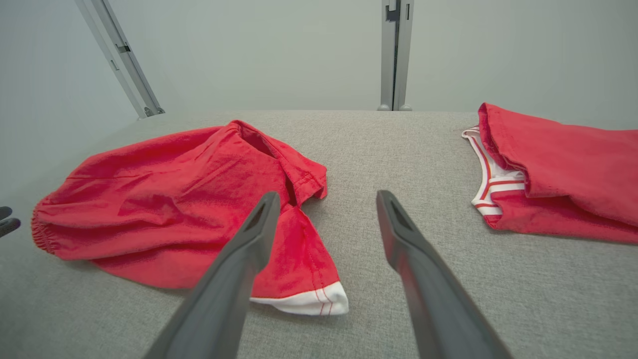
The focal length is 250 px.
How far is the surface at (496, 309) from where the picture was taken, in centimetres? 16.4 cm.
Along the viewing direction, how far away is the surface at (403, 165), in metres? 0.291 m.
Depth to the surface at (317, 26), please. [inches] 27.7 in.
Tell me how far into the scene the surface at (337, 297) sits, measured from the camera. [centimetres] 15.6 cm.
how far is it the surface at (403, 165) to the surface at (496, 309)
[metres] 0.166 m.
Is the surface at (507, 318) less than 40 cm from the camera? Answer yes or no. Yes.
